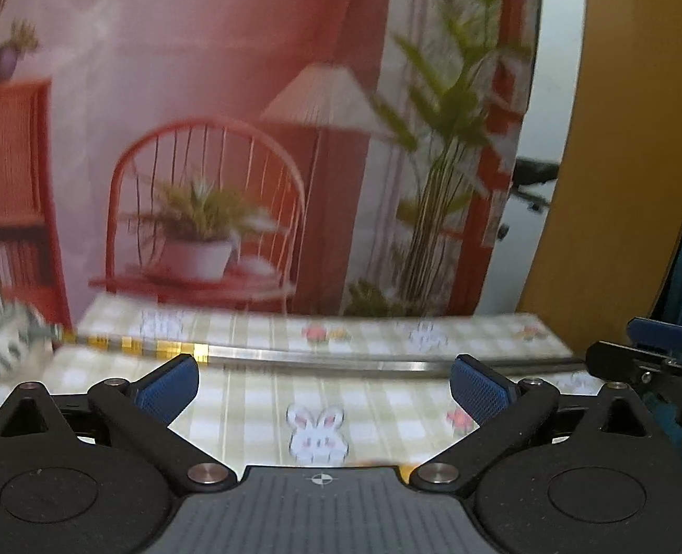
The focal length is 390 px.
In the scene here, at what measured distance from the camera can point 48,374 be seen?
42.9 cm

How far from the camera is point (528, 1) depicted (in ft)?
2.263

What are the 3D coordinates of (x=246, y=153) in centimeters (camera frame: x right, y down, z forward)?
(-18.1, -23.9, 71.4)

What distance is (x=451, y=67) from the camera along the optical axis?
0.734 m

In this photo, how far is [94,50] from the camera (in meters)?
0.533

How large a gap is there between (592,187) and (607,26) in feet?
1.190

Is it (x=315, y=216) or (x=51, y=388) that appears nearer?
(x=51, y=388)

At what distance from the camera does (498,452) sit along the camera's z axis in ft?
0.220

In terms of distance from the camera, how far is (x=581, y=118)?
2.178 ft

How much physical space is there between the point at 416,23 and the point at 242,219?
21.71 inches

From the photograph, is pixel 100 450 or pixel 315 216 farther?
pixel 315 216

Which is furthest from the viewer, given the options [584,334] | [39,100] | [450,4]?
[584,334]

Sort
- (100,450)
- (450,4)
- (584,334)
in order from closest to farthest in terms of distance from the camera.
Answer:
(100,450)
(450,4)
(584,334)

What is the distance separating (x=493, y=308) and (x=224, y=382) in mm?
1058

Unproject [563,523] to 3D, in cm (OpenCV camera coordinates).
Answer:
(3.4, 3.8, 4.4)

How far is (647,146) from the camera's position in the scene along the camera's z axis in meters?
0.575

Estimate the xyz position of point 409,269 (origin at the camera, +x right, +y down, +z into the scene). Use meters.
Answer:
(0.166, -0.017, 0.931)

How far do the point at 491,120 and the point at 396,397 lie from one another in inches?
25.80

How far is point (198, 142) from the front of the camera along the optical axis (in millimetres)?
679

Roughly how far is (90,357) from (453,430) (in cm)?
53.3

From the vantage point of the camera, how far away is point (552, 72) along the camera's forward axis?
112.0cm

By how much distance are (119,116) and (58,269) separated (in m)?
0.364
